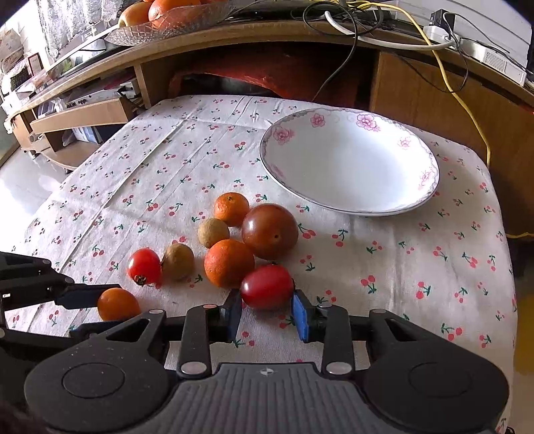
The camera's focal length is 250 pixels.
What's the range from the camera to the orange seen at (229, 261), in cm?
About 16.2 centimetres.
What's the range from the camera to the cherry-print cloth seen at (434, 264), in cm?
About 17.3 centimetres.
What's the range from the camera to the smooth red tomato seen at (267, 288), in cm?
About 13.8 centimetres.
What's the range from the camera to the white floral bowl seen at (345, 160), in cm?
About 25.5 centimetres.
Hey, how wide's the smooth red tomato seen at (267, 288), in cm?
About 3.1 centimetres.
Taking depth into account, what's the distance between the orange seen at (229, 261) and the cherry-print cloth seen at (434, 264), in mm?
About 166 millimetres.
